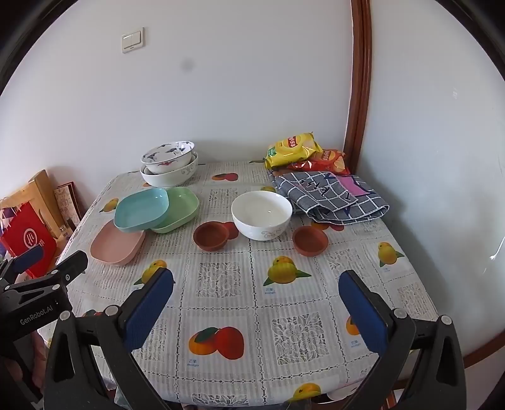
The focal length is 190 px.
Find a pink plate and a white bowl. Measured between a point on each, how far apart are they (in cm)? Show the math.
Pink plate: at (113, 247), depth ~ 36.5 cm
White bowl: at (262, 214), depth ~ 43.5 cm
Offset across the image ~ 36.0 cm
Depth offset = 43.5 - 36.5 = 7.0 cm
Distance = sqrt(offset across the image**2 + depth offset**2) = sqrt(36.0**2 + 7.0**2) = 36.7 cm
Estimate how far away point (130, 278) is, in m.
0.32
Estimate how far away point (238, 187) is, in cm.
55.1
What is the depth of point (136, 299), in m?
0.07
